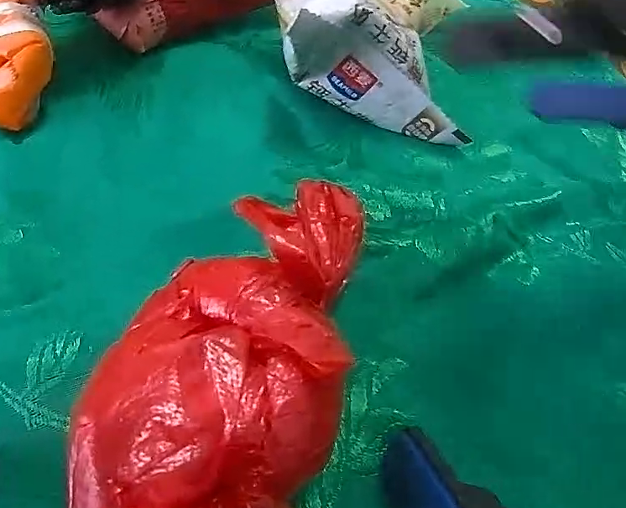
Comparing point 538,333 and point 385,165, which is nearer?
point 538,333

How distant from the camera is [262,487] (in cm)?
8.3

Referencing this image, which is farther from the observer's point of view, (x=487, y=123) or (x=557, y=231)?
(x=487, y=123)

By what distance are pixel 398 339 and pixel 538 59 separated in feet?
0.305

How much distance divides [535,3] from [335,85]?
56.4 cm

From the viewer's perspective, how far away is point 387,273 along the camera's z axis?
0.500 feet

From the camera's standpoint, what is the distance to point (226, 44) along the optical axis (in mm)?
235

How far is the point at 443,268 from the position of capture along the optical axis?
0.522 feet

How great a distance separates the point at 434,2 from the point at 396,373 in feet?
0.806

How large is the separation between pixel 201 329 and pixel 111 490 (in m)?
0.035

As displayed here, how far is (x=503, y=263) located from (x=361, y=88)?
8.4 centimetres

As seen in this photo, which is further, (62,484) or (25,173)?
(25,173)

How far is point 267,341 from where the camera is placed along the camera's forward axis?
0.093 metres

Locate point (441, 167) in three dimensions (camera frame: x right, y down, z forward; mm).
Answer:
(52, -34, 198)

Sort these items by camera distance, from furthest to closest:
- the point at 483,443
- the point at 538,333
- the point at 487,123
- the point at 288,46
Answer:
the point at 487,123 → the point at 288,46 → the point at 538,333 → the point at 483,443

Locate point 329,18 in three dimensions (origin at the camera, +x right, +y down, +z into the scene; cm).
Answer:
(0.9, -8.2, 16.8)

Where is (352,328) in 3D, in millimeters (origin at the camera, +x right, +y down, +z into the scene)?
(11, 20, 137)

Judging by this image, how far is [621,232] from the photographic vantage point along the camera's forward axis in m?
0.202

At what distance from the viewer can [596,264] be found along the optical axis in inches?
7.15

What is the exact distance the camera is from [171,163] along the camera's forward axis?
168mm

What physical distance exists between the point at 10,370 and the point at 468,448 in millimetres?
117

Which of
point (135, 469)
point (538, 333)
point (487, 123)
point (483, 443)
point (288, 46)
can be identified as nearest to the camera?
point (135, 469)

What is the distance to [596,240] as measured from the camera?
0.631ft
